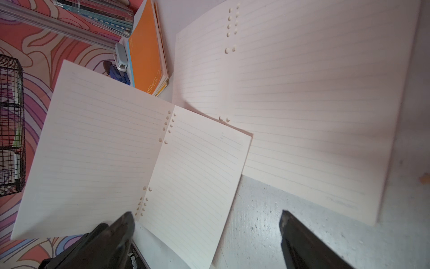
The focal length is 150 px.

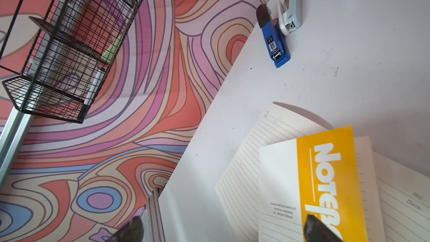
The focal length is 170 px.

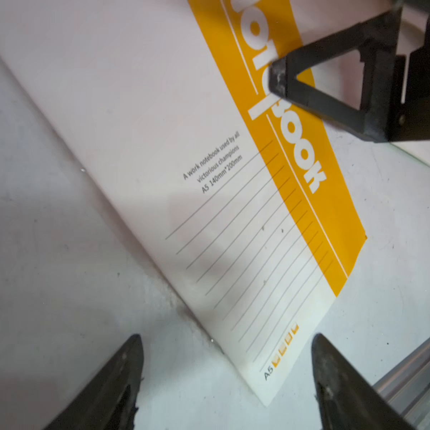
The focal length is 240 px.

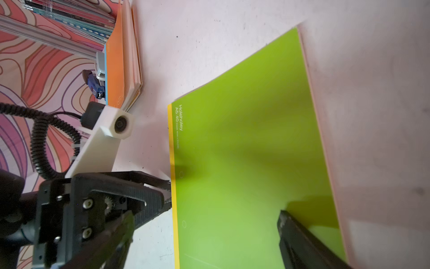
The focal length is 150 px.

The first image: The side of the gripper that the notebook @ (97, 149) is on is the left.
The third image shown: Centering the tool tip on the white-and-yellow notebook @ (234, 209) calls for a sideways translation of 5 mm to the right.
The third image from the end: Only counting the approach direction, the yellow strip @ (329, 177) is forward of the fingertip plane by 86 mm.
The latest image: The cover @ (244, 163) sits 48 mm from the gripper's fingertips.
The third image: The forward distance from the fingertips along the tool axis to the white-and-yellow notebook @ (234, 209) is 53 mm.
